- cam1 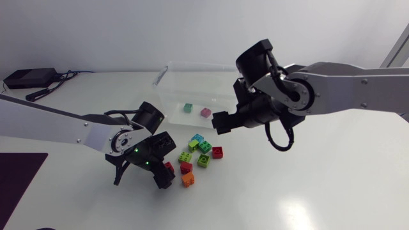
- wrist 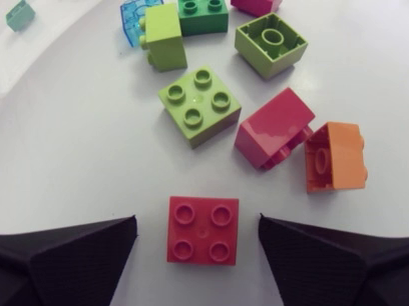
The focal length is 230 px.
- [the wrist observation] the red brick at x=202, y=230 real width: 3.1 cm
